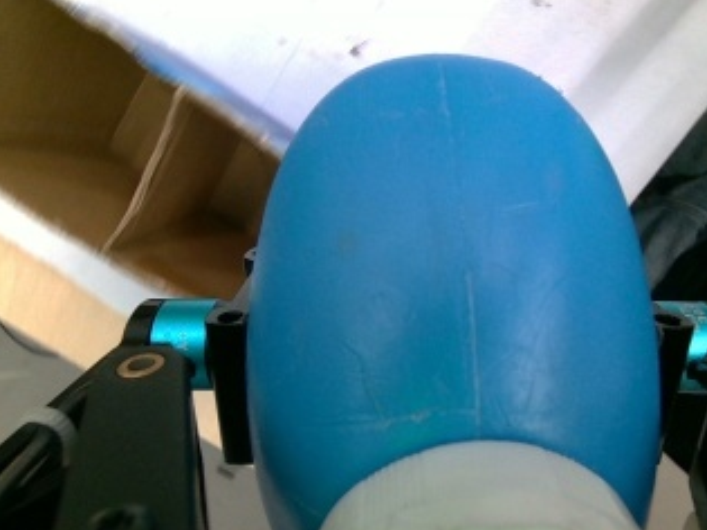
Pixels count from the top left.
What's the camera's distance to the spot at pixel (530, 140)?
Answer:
3.0 in
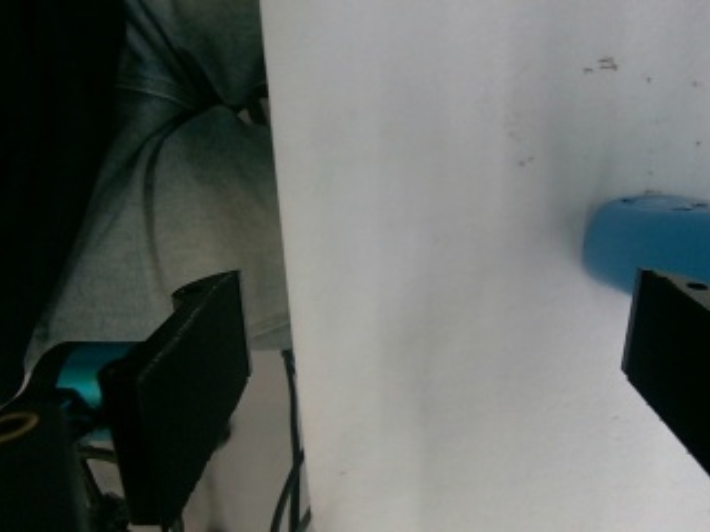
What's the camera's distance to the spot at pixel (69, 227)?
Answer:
13.3 in
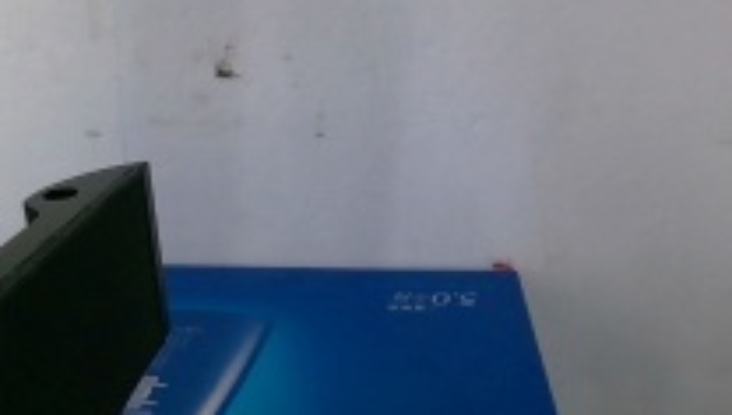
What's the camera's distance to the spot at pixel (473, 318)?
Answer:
10.9 in
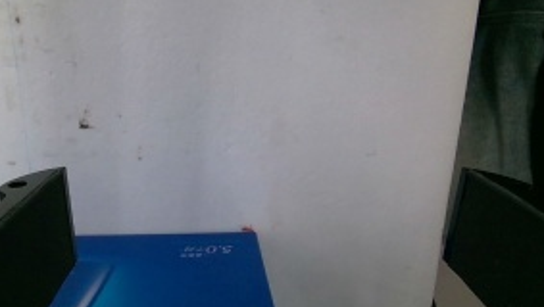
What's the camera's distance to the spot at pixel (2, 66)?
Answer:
10.1 in
